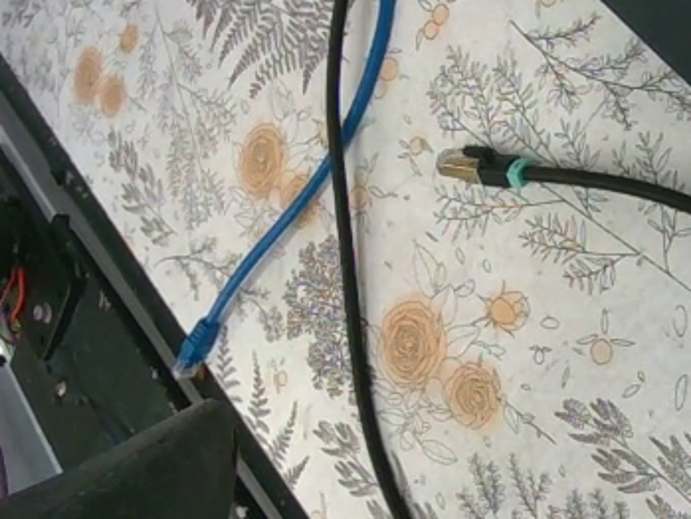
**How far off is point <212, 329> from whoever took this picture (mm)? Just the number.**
485

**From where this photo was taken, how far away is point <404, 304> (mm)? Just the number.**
385

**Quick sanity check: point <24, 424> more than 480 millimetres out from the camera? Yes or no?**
Yes.

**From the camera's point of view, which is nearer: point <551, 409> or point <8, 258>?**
point <551, 409>

